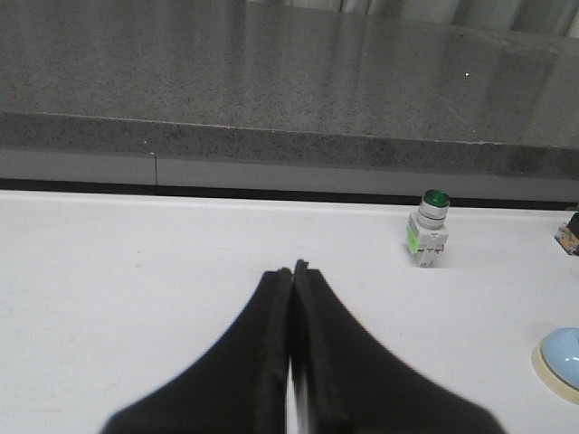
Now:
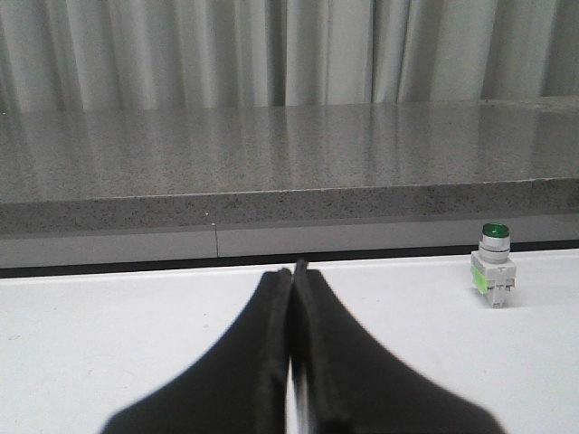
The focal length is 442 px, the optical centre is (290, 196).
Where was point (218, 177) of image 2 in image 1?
[161, 99]
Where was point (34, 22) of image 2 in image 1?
out of view
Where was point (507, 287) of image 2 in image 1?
[437, 250]
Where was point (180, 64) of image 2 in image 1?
out of view
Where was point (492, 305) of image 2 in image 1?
[419, 264]
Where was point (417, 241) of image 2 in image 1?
[361, 188]
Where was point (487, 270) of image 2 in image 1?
[421, 235]
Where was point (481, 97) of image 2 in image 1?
[453, 20]
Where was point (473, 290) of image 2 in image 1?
[404, 246]
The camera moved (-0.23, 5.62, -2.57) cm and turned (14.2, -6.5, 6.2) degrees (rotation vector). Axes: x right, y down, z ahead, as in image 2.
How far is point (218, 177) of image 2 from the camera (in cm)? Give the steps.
Match in image 1: (161, 99)
Lens distortion: small
Without the rotation = (161, 99) rotated by (-14.2, 6.5, -6.2) degrees = (213, 222)
Parallax in y = 222 − 177 = 45 px
Pixels from centre = 222 − 196 = 26 px
Depth = (focal length × move down − pixels from centre × move ahead) ÷ parallax = (442 × 5.62 − 26 × (-2.57)) ÷ 45 = (2484.04 − (-66.82)) ÷ 45 = 2550.86 ÷ 45 = 56.7 cm
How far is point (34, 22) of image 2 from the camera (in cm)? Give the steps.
Match in image 1: out of view, so can't triangulate
Estimated depth ≈ 104.1 cm
